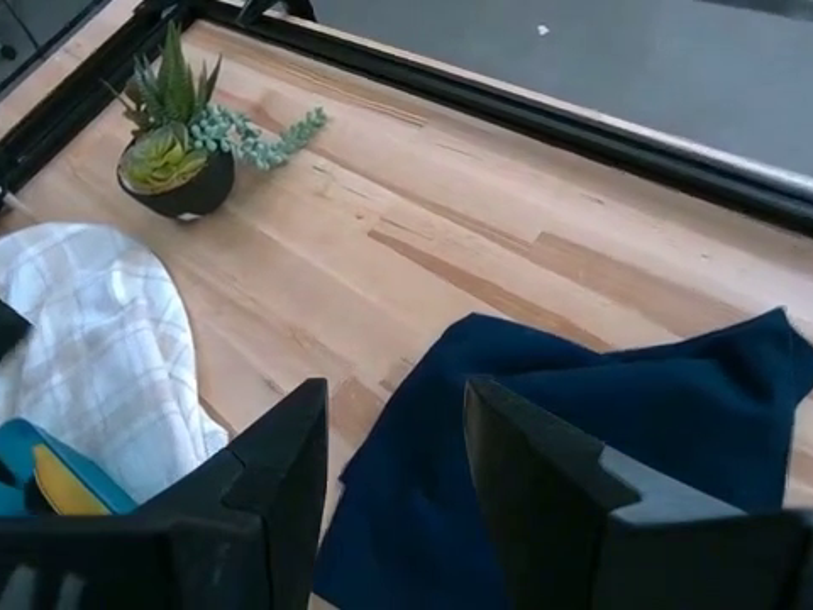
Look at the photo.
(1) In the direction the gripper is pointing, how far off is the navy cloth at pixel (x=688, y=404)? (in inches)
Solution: about 6.2 in
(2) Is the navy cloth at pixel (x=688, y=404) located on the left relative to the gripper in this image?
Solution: no
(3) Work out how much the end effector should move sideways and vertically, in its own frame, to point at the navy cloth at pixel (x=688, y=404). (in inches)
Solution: 6.5 in right / 3.7 in down
